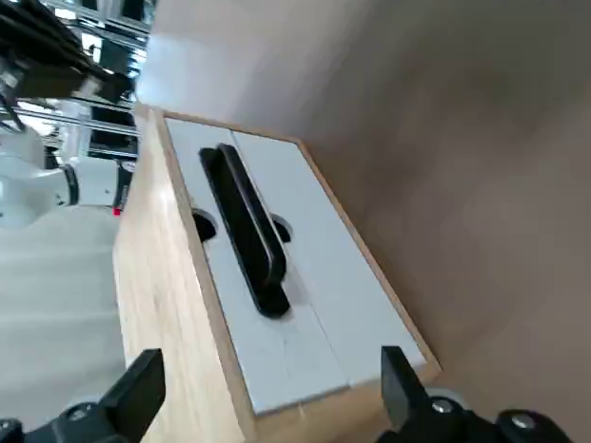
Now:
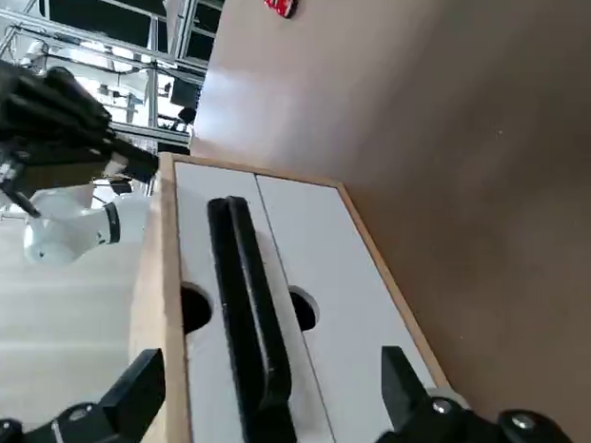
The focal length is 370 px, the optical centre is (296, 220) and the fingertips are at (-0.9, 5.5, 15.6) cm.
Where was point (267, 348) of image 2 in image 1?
[268, 244]
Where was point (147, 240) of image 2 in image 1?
[139, 186]
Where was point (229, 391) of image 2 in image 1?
[241, 279]
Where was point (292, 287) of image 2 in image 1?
[271, 214]
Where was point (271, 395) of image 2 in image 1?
[273, 275]
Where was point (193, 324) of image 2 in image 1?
[204, 236]
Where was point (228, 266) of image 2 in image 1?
[224, 197]
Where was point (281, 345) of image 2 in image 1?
[277, 243]
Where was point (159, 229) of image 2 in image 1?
[163, 170]
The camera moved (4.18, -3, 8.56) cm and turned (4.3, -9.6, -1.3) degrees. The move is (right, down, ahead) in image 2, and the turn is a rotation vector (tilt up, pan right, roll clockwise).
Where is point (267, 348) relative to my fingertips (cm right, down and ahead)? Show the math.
Match in image 1: (268, 244)
Lens distortion: small
Without the rotation = (268, 244) rotated by (-4.3, 9.6, 1.3) degrees = (329, 272)
Parallax in y = 272 − 348 = -76 px
Pixels from centre = 272 − 220 = 52 px
Depth = (focal length × move down − pixels from centre × move ahead) ÷ parallax = (370 × (-3) − 52 × 8.56) ÷ (-76) = (-1110 − 445.12) ÷ (-76) = -1555.12 ÷ (-76) = 20.5 cm
Right of the camera = (x − centre x) × depth ÷ focal length = (267 − 296) × 20.5 ÷ 370 = -1.6 cm
Down from the camera = (y − centre y) × depth ÷ focal length = (348 − 220) × 20.5 ÷ 370 = 7.1 cm
From the fingertips = (right, down, depth) − fingertips = (-1.6, 7.1, 20.5) − (-0.9, 5.5, 15.6) = (-0.7, 1.6, 4.9) cm
If I closed now, would that point be between the fingertips? no
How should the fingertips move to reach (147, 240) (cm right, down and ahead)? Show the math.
Match in image 1: (139, 186)
Lens distortion: small
Without the rotation = (139, 186) rotated by (-4.3, 9.6, 1.3) degrees = (209, 212)
Parallax in x = 209 − 147 = 62 px
Pixels from centre = 209 − 296 = -87 px
Depth = (focal length × move right − pixels from centre × move ahead) ÷ parallax = (370 × 4.18 − (-87) × 8.56) ÷ 62 = (1546.6 − (-744.72)) ÷ 62 = 2291.32 ÷ 62 = 37.0 cm
Right of the camera = (x − centre x) × depth ÷ focal length = (147 − 296) × 37.0 ÷ 370 = -14.9 cm
Down from the camera = (y − centre y) × depth ÷ focal length = (240 − 220) × 37.0 ÷ 370 = 2.0 cm
From the fingertips = (right, down, depth) − fingertips = (-14.9, 2.0, 37.0) − (-0.9, 5.5, 15.6) = (-14.0, -3.5, 21.4) cm
If I closed now, would that point be between the fingertips? no
